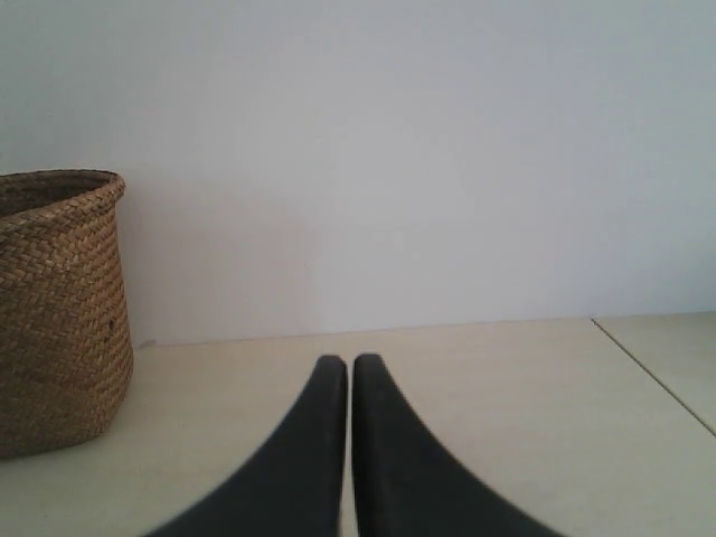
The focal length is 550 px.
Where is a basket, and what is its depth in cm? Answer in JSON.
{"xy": [55, 309], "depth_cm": 47.5}
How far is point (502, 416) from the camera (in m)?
0.556
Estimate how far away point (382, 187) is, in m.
0.658
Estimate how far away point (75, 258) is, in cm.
48.0
